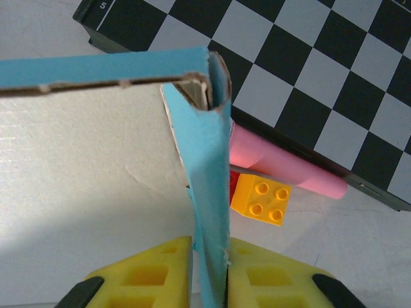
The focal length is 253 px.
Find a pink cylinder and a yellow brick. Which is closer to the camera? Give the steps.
Pink cylinder: pixel (286, 168), depth ≈ 22.1 cm
Yellow brick: pixel (260, 199), depth ≈ 18.8 cm
Compare the depths: 18.8 < 22.1
Closer: yellow brick
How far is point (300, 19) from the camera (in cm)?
21.5
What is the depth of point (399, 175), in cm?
22.5
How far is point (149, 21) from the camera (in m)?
0.197
